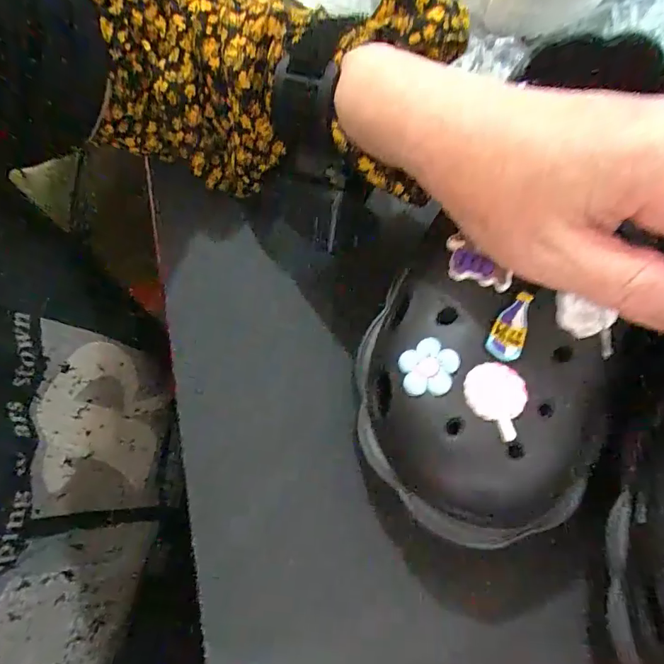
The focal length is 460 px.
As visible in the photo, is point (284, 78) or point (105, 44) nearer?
point (284, 78)

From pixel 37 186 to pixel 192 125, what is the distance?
0.103 metres

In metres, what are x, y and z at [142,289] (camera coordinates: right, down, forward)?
(-0.126, -0.028, 0.308)

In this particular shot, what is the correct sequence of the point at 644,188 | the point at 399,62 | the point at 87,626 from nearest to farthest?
the point at 644,188 → the point at 399,62 → the point at 87,626

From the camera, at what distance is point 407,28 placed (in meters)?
0.195

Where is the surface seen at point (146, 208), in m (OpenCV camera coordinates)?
(-0.119, -0.080, 0.298)

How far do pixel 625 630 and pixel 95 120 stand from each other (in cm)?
35.2

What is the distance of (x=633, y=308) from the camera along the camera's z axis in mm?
156

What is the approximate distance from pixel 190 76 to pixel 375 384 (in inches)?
7.66

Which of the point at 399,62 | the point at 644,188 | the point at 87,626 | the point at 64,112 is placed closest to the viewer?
the point at 644,188

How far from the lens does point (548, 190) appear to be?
148 mm

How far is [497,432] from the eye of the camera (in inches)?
6.98

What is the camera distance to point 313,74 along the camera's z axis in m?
0.204

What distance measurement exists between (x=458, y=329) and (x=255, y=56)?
16.0 cm

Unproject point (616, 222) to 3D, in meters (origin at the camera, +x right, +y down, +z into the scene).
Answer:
(0.093, -0.036, 0.150)

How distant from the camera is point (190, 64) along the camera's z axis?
0.251 meters

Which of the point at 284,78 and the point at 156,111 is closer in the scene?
the point at 284,78

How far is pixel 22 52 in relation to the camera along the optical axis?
238 millimetres

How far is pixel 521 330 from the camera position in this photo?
0.181 meters

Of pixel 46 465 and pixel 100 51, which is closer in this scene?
pixel 46 465

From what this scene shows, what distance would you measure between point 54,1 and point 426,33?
183mm

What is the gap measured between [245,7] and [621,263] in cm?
22.2

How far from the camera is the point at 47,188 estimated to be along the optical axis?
0.916 ft
